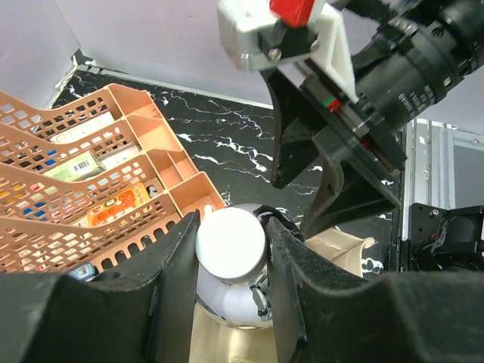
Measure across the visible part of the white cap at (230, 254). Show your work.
True span ~ 3.1 cm
Opposite edges: (230, 207), (230, 283)
Apparent span = 283 - 207 = 76 px
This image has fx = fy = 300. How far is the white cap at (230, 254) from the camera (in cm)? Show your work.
Depth = focal length * true span / apparent span = 300 * 3.1 / 76 = 12.2 cm
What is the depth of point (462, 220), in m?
0.375
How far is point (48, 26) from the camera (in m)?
0.597
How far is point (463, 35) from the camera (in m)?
0.157
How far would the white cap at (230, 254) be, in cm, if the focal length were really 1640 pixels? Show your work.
Depth = focal length * true span / apparent span = 1640 * 3.1 / 76 = 66.9 cm
